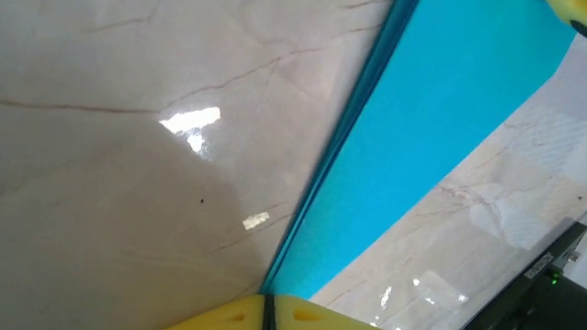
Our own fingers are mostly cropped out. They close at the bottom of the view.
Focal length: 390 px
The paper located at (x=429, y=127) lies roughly 62 millimeters from the fingertips.
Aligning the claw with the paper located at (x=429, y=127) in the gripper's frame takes 42 millimeters right and 38 millimeters up.
